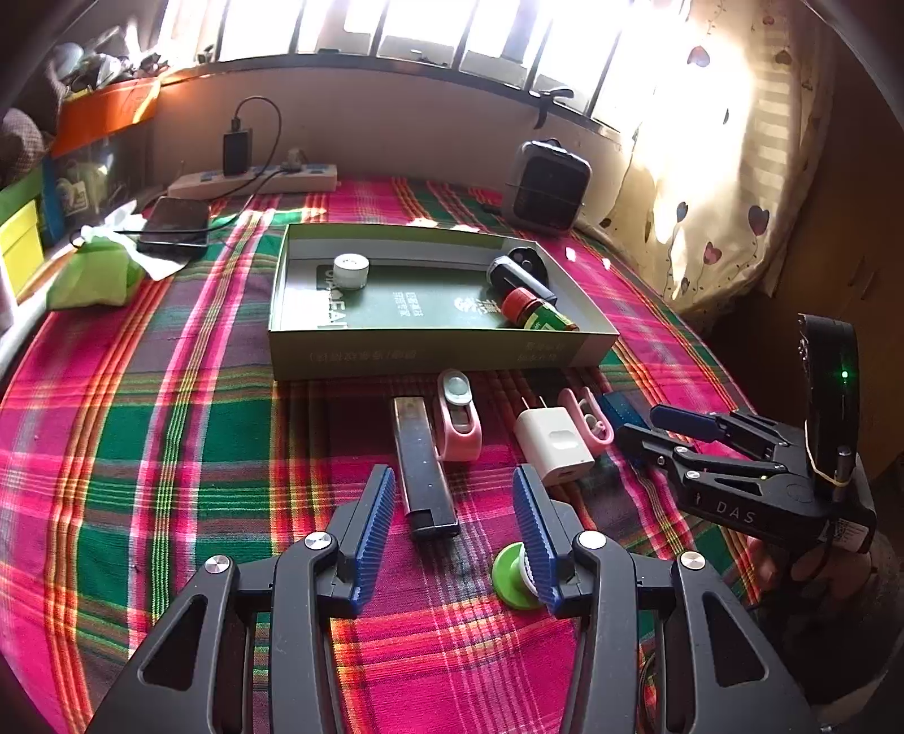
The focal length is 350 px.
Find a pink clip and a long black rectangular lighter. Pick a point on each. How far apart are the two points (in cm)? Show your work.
Pink clip: pixel (457, 418), depth ≈ 17.6 cm
Long black rectangular lighter: pixel (424, 462), depth ≈ 16.1 cm
Gap across the image ≈ 2.5 cm
Depth gap = 17.6 - 16.1 = 1.5 cm
Total distance = √(gap across the image² + depth gap²) = √(2.5² + 1.5²) = 2.9 cm
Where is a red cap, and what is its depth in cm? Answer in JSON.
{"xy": [517, 304], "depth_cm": 25.2}
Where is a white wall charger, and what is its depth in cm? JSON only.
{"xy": [557, 444], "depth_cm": 17.6}
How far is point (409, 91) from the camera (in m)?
0.42
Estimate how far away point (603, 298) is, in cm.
37.0
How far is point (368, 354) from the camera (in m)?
0.18
